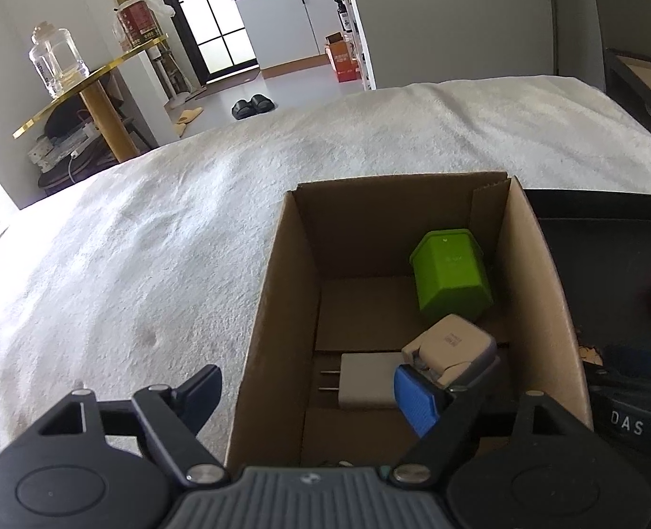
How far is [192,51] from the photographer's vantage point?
2518mm

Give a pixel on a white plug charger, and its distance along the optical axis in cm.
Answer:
(366,381), 19.8 cm

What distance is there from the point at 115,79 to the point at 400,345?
1.57 metres

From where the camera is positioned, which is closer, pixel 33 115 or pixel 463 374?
pixel 463 374

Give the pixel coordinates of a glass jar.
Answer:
(58,60)

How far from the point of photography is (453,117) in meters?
0.46

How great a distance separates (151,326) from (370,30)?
1.37 metres

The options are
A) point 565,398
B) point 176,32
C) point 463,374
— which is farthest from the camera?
point 176,32

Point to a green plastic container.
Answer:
[451,274]

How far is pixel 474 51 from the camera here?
3.922 feet

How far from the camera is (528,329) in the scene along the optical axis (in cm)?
16.9

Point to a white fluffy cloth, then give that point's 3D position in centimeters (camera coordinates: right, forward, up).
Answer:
[148,255], at (-21.5, 39.0, 1.3)

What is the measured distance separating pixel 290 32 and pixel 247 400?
261.9cm

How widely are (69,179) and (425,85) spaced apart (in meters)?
1.30

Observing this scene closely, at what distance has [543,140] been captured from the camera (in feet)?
1.23

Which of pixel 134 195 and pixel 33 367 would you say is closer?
pixel 33 367

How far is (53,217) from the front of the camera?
62.2 cm

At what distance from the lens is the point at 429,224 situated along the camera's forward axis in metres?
0.23

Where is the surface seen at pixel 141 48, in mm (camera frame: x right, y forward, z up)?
(-446, 666, 549)

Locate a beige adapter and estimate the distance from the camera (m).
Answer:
(449, 350), 0.172 m

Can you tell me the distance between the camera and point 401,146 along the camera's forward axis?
43.1cm

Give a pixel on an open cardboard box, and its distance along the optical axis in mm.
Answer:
(283, 283), 192 mm

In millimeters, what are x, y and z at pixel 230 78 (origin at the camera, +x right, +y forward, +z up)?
(-797, 2662, 1618)
